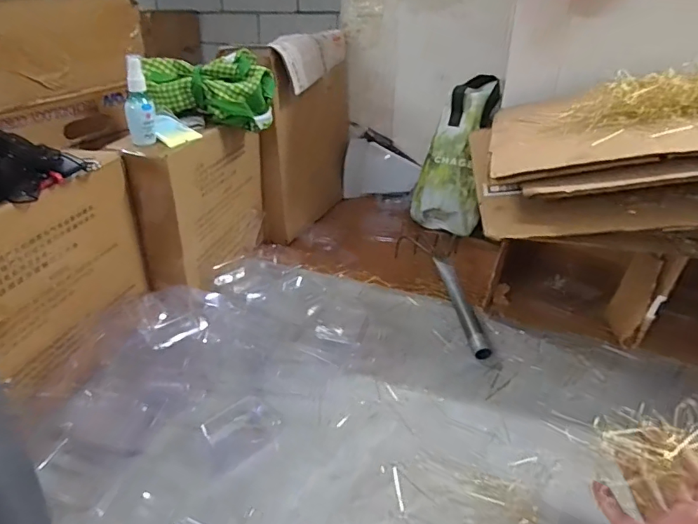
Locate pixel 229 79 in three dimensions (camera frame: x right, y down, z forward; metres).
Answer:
(-0.189, -0.288, 0.716)

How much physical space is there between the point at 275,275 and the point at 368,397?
0.979ft

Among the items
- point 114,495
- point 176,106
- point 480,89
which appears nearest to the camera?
point 114,495

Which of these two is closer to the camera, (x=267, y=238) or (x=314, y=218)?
(x=267, y=238)

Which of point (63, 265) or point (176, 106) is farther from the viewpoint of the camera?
point (176, 106)

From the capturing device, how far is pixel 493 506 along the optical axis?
0.527 meters

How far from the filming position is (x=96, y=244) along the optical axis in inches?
24.21

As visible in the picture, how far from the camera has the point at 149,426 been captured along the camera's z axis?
565mm

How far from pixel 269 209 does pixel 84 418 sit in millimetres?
500

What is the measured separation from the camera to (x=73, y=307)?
1.966 feet

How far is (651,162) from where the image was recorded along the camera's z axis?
54.1 centimetres

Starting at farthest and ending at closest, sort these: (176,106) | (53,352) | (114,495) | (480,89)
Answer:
(480,89), (176,106), (53,352), (114,495)

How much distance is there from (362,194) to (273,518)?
31.37 inches

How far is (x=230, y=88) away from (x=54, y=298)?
0.386m

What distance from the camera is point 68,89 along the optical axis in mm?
742

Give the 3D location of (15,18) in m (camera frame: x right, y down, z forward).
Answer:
(-0.493, -0.359, 0.634)

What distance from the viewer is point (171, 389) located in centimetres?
58.4

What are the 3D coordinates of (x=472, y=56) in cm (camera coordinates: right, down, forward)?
(25.9, -44.0, 101.9)

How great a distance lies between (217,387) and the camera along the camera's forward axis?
2.017ft

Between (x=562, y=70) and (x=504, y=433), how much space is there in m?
0.630

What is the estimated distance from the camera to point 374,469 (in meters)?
0.555

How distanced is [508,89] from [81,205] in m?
0.751

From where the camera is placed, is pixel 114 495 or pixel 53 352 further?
pixel 53 352
